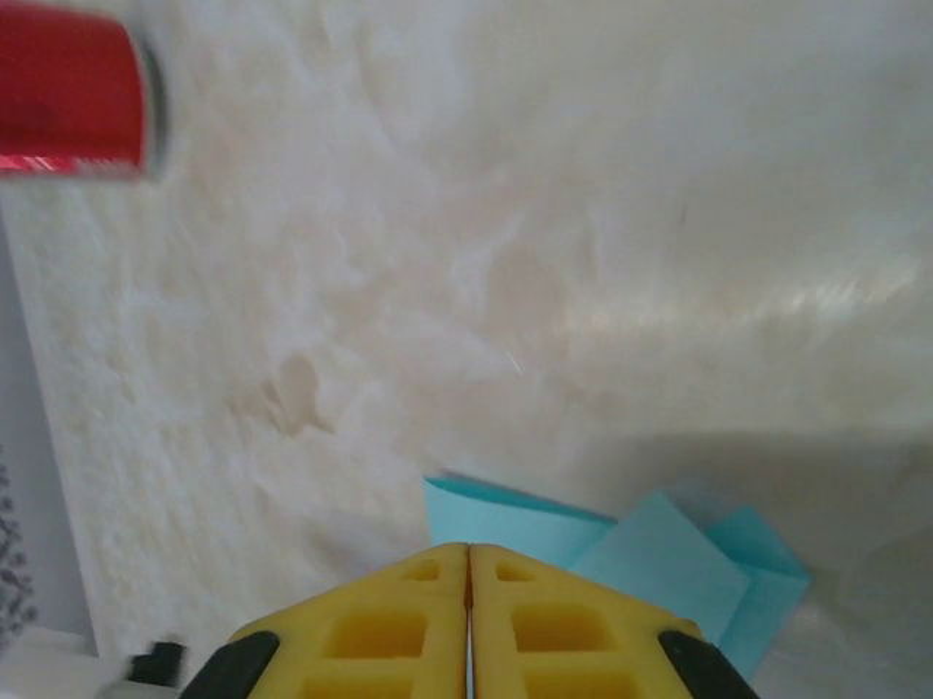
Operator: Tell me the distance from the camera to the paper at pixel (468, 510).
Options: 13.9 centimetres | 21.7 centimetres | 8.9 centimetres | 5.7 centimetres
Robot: 13.9 centimetres
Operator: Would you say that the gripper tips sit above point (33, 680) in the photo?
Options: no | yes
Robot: yes
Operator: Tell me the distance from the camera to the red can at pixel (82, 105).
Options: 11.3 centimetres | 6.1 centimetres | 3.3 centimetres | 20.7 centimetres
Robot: 20.7 centimetres
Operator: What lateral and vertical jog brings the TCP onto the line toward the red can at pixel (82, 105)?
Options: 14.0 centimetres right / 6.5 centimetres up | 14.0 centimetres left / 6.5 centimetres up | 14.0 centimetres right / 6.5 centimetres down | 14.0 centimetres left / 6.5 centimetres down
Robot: 14.0 centimetres left / 6.5 centimetres up
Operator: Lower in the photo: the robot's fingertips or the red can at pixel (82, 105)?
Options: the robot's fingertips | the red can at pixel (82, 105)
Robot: the robot's fingertips
